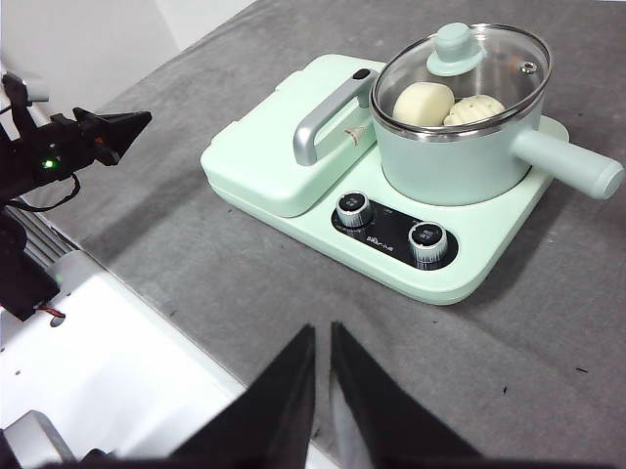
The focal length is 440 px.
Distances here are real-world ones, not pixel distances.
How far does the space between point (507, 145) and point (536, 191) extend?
0.069 meters

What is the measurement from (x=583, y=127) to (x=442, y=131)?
0.877ft

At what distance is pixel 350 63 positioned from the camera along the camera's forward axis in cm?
57.2

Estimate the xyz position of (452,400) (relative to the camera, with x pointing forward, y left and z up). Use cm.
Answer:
(36.4, -10.8, -13.7)

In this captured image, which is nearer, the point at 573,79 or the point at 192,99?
the point at 573,79

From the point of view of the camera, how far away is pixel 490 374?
1.211 feet

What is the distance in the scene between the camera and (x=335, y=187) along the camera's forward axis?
0.482 m

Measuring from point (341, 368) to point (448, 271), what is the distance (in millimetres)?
305

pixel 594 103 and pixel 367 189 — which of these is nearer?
pixel 367 189

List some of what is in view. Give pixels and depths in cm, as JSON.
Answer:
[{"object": "small steamer", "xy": [461, 148], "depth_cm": 37.3}]

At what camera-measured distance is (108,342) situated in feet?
1.598

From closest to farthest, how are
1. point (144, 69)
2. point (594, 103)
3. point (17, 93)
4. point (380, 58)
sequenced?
1. point (17, 93)
2. point (594, 103)
3. point (380, 58)
4. point (144, 69)

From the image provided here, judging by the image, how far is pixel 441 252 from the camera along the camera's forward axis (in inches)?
15.20

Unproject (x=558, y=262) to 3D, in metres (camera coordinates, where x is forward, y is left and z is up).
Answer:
(0.421, -0.225, -0.028)

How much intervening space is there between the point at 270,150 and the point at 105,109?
54.2 cm

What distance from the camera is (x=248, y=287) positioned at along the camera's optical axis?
0.491m

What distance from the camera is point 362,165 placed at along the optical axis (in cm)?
49.8

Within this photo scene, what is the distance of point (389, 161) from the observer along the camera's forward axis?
44.0 centimetres
